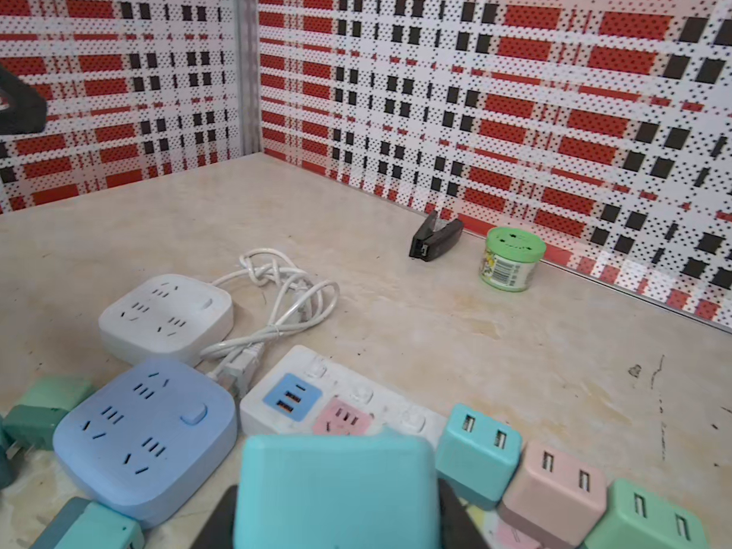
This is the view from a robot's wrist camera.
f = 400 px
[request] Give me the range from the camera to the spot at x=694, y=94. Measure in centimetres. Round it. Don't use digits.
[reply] forty-nine centimetres
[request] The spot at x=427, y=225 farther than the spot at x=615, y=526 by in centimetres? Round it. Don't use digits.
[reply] thirty-six centimetres
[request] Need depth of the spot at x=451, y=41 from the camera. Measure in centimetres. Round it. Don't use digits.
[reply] sixty-one centimetres
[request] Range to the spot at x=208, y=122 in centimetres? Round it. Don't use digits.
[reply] eighty-one centimetres
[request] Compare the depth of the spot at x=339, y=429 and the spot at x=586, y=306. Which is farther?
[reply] the spot at x=586, y=306
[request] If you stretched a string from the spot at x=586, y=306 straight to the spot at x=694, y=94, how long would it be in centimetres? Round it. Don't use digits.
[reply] twenty-five centimetres
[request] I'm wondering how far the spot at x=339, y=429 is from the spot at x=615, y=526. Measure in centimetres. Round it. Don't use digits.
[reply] sixteen centimetres
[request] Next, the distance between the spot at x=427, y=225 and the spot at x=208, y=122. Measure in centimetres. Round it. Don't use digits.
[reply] fifty-three centimetres
